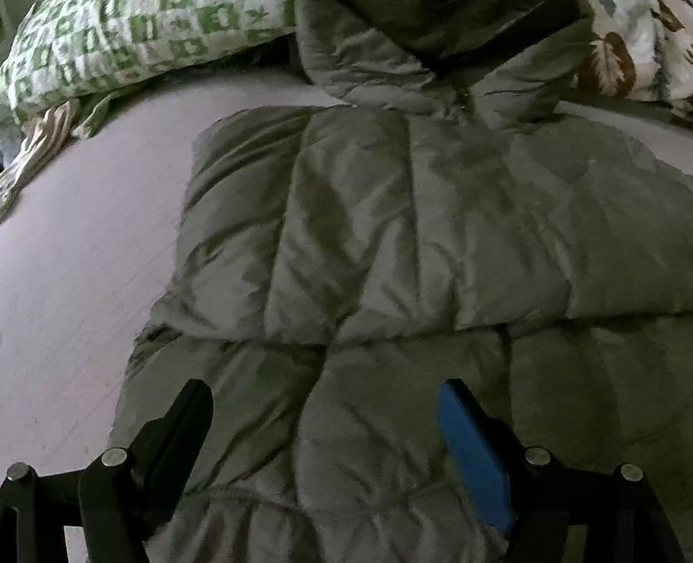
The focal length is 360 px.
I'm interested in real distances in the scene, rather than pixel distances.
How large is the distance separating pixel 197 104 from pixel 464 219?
0.366 m

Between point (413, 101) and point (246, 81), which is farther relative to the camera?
point (246, 81)

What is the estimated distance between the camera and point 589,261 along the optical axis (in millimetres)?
176

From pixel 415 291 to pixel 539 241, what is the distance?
0.262 feet

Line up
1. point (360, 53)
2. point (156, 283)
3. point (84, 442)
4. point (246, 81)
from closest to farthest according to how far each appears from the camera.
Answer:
point (84, 442) → point (156, 283) → point (360, 53) → point (246, 81)

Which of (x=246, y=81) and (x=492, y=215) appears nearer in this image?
(x=492, y=215)

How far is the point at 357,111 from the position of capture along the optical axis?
0.813 ft

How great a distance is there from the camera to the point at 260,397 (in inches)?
5.75

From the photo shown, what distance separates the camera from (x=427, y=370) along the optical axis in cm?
15.4

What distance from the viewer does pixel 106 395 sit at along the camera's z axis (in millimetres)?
168

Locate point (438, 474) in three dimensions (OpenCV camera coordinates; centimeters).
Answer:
(3.7, 7.4, 12.4)

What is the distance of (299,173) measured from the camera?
0.204 meters

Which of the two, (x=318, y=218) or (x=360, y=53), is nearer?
(x=318, y=218)

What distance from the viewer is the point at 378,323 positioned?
165mm

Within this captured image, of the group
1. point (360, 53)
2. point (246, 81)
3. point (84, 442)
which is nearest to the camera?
point (84, 442)

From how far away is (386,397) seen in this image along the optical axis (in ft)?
0.482

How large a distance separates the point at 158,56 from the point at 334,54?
233mm

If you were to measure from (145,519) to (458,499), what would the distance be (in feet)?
0.363

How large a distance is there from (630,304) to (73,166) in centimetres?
55.0

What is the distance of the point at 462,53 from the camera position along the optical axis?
310 millimetres

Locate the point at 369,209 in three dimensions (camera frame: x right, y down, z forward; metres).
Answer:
(0.012, -0.038, 0.190)

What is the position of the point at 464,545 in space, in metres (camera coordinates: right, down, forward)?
(0.046, 0.097, 0.105)

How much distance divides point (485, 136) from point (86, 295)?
0.330 meters
